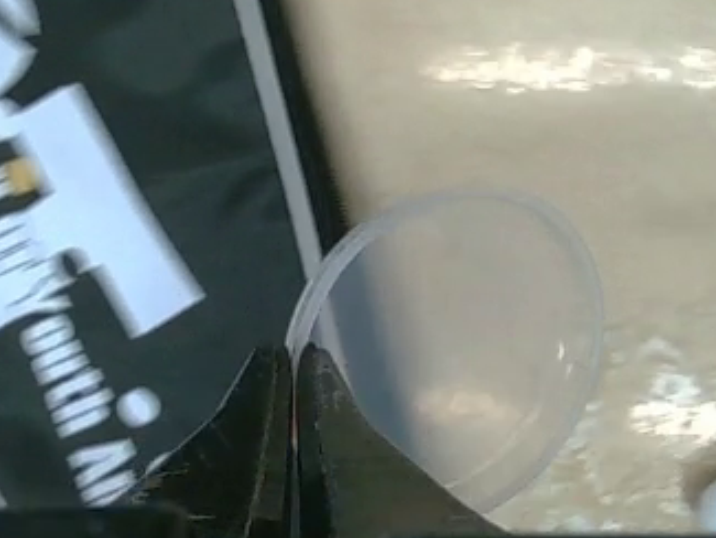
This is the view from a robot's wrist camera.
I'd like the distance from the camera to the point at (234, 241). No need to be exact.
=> 271mm
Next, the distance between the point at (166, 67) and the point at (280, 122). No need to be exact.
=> 41mm
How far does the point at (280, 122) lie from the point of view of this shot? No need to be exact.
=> 263mm
